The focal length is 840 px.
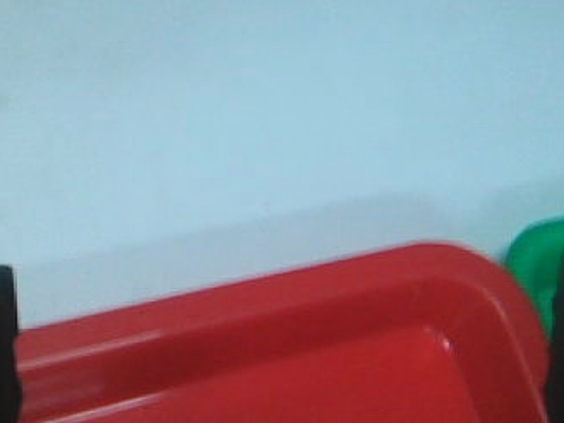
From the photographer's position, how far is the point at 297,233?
13.48 inches

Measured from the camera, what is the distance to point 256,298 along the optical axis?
296 millimetres

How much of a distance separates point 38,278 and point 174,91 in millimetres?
97

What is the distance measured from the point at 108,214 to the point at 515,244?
16.0cm

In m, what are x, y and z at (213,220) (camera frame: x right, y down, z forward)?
(-0.027, 0.003, 0.338)

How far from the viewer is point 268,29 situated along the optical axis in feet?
1.242

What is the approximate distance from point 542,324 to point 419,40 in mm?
148

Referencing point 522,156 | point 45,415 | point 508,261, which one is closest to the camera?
point 45,415

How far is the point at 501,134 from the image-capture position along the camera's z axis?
14.96 inches

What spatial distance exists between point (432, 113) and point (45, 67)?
0.561 ft

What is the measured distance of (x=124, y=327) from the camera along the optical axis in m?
0.284

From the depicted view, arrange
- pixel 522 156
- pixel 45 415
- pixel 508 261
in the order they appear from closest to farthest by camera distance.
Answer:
pixel 45 415, pixel 508 261, pixel 522 156

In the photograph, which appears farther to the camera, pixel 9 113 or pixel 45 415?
pixel 9 113

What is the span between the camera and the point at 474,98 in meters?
0.385

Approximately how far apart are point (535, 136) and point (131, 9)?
192 mm

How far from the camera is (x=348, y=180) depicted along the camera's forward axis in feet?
1.169

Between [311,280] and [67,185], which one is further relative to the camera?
[67,185]

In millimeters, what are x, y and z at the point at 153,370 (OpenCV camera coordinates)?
(-44, 54, 297)

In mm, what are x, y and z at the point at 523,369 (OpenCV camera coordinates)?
(85, 55, 303)

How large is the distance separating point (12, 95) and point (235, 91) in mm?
92

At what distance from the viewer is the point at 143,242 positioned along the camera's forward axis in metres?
0.329

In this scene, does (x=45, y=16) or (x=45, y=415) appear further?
(x=45, y=16)

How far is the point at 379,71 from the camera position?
38.2 centimetres
